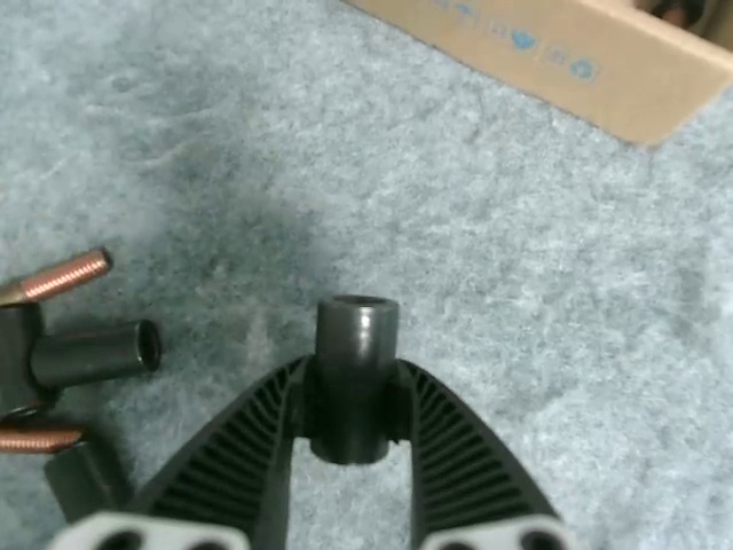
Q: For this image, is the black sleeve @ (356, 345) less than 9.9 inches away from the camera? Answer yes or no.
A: yes
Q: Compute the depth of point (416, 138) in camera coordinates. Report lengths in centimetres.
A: 19.2 centimetres
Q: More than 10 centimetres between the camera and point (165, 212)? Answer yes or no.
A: yes
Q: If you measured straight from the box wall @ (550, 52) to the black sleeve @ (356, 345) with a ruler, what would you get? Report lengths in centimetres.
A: 12.4 centimetres
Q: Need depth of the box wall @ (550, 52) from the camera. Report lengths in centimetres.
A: 17.2 centimetres
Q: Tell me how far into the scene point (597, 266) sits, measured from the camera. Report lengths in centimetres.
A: 18.1 centimetres
